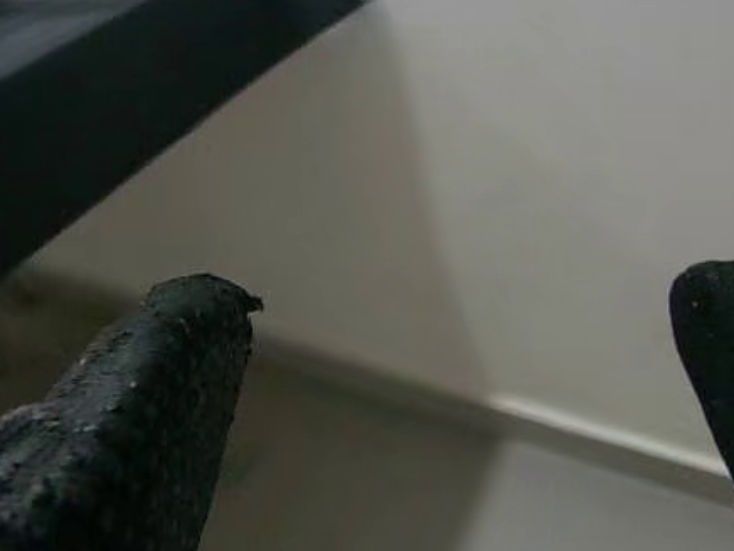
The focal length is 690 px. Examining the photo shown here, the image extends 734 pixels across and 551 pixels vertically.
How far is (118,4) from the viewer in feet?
1.625

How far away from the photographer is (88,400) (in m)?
0.068

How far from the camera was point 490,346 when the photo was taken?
0.848 m

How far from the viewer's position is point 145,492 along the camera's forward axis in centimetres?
6.7

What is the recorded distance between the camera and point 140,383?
0.071m

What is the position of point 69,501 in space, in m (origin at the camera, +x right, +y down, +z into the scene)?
(-0.025, 0.019, 0.060)

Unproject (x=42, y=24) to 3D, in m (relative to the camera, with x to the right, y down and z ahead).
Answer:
(-0.223, -0.173, 0.480)

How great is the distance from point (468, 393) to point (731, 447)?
853mm

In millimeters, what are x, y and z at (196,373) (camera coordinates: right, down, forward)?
(-19, 11, 80)

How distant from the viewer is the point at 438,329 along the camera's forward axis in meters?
0.862

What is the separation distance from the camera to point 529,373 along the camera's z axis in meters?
0.851

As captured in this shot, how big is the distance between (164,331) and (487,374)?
0.831 metres

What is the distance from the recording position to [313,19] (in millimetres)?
608

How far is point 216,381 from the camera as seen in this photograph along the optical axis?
0.086 meters
